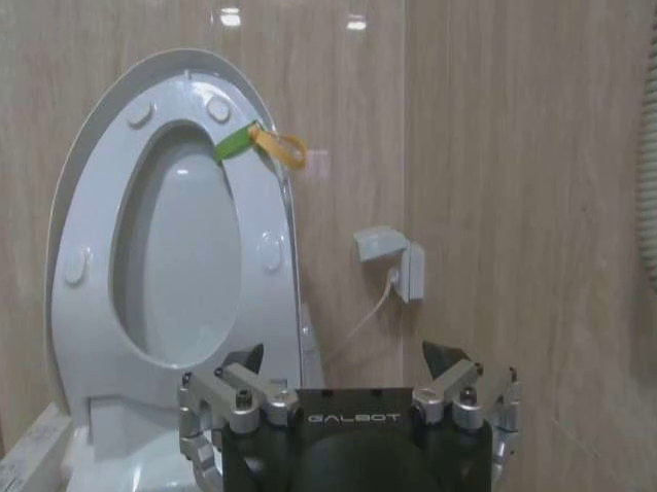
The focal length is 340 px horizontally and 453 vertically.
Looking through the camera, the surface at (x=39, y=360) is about 83 centimetres away.
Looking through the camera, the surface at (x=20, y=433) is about 84 centimetres away.
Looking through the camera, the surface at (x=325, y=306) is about 90 centimetres away.
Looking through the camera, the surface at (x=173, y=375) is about 51 centimetres away.
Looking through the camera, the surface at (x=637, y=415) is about 28 centimetres away.
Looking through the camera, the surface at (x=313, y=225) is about 89 centimetres away.
